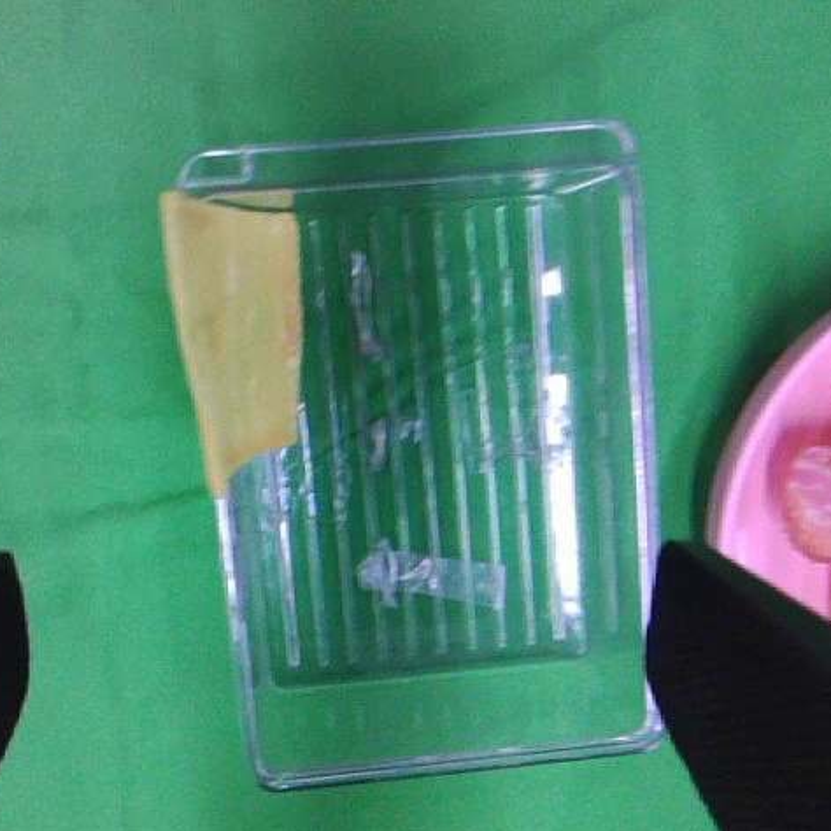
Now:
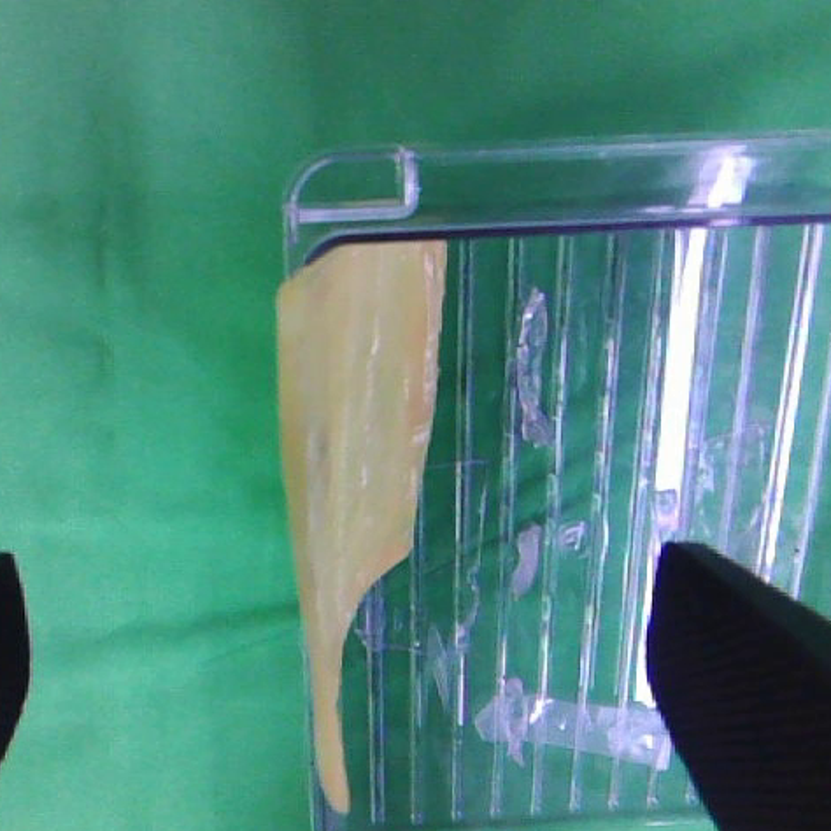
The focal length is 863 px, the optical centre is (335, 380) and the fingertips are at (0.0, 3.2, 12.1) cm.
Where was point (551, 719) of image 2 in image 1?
[414, 572]
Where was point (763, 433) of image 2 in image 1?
[529, 349]
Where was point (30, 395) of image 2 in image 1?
[31, 338]
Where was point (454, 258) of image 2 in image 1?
[303, 235]
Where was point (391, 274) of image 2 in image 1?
[256, 233]
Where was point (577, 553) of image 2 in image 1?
[414, 441]
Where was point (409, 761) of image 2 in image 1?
[313, 611]
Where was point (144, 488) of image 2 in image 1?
[110, 402]
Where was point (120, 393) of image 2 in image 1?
[91, 335]
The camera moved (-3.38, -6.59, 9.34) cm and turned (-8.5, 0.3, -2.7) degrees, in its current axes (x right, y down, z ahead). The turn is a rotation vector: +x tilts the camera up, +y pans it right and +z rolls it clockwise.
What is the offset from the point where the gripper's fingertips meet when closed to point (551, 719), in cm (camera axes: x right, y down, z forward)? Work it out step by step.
In image 1: (414, 572)
Lens distortion: small
Corrected for the turn = (414, 572) rotated by (8.5, -0.3, 2.7) degrees = (402, 444)
Parallax in y = 444 − 719 = -275 px
Pixels from centre = 444 − 380 = 64 px
Depth = (focal length × move down − pixels from centre × move ahead) ÷ parallax = (863 × (-6.59) − 64 × 9.34) ÷ (-275) = (-5687.17 − 597.76) ÷ (-275) = -6284.93 ÷ (-275) = 22.9 cm
Right of the camera = (x − centre x) × depth ÷ focal length = (551 − 335) × 22.9 ÷ 863 = 5.7 cm
Down from the camera = (y − centre y) × depth ÷ focal length = (719 − 380) × 22.9 ÷ 863 = 9.0 cm
From the fingertips = (right, down, depth) − fingertips = (5.7, 9.0, 22.9) − (0.0, 3.2, 12.1) = (5.7, 5.8, 10.8) cm
Would the fingertips close on that exact spot? no
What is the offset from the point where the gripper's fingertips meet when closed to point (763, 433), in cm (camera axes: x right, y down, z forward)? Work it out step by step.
In image 1: (529, 349)
Lens distortion: small
Corrected for the turn = (529, 349) rotated by (8.5, -0.3, 2.7) degrees = (532, 229)
Parallax in x = 532 − 763 = -231 px
Pixels from centre = 532 − 335 = 197 px
Depth = (focal length × move right − pixels from centre × move ahead) ÷ parallax = (863 × (-3.38) − 197 × 9.34) ÷ (-231) = (-2916.94 − 1839.98) ÷ (-231) = -4756.92 ÷ (-231) = 20.6 cm
Right of the camera = (x − centre x) × depth ÷ focal length = (763 − 335) × 20.6 ÷ 863 = 10.2 cm
Down from the camera = (y − centre y) × depth ÷ focal length = (433 − 380) × 20.6 ÷ 863 = 1.3 cm
From the fingertips = (right, down, depth) − fingertips = (10.2, 1.3, 20.6) − (0.0, 3.2, 12.1) = (10.2, -1.9, 8.5) cm
Would the fingertips close on that exact spot? no
